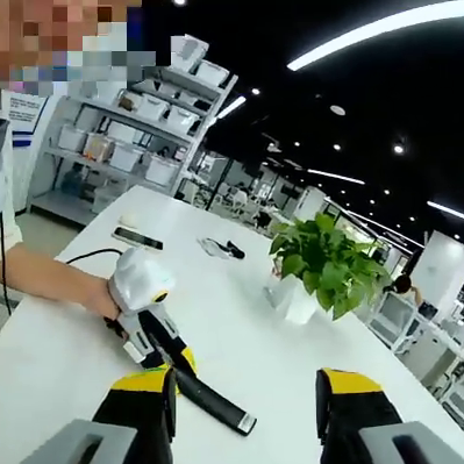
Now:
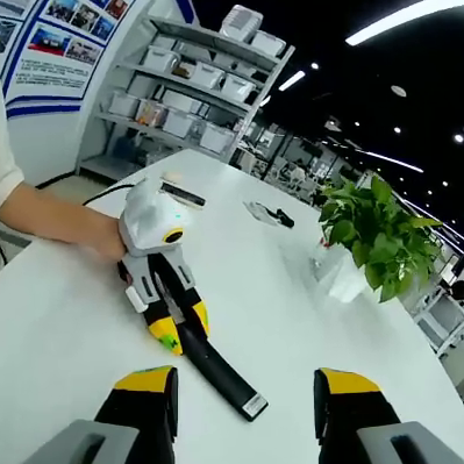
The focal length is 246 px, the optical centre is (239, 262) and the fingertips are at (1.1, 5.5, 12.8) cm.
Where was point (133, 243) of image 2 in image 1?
[126, 305]
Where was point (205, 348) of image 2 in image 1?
[196, 384]
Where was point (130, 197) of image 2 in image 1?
[123, 265]
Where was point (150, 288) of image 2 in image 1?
[145, 342]
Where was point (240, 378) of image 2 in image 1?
[230, 403]
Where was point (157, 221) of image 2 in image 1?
[147, 286]
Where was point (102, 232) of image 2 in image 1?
[93, 291]
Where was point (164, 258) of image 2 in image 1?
[151, 314]
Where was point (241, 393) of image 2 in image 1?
[233, 415]
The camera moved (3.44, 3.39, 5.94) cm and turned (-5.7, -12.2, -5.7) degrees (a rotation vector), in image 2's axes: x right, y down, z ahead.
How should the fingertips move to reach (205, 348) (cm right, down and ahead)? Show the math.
In image 1: (196, 384)
Lens distortion: too large to triangulate
Depth ≈ 27.6 cm
Right of the camera ≈ -4.1 cm
Down from the camera ≈ 10.1 cm
From the fingertips = (right, down, depth) - fingertips = (-4.1, 10.1, 27.6) - (1.1, 5.5, 12.8) = (-5.2, 4.6, 14.8) cm
Would the fingertips close on that exact spot? no
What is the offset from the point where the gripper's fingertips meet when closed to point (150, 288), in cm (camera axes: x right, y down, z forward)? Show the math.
In image 1: (145, 342)
Lens distortion: too large to triangulate
Depth ≈ 26.7 cm
Right of the camera ≈ -10.2 cm
Down from the camera ≈ 3.0 cm
From the fingertips = (right, down, depth) - fingertips = (-10.2, 3.0, 26.7) - (1.1, 5.5, 12.8) = (-11.3, -2.5, 13.9) cm
Would the fingertips close on that exact spot? no
